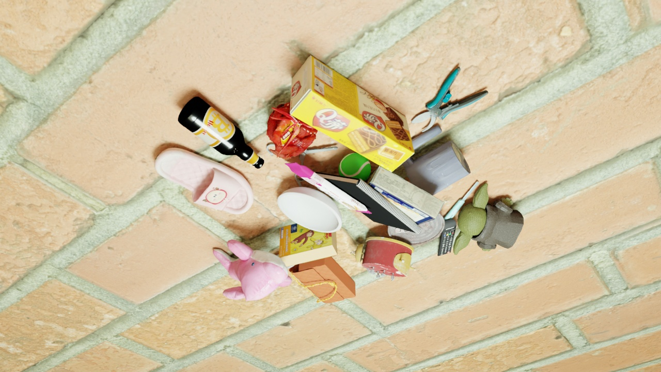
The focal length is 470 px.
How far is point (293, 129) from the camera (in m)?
0.813
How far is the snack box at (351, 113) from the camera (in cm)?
83.9
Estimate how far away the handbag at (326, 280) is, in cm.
124.9
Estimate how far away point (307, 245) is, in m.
1.078
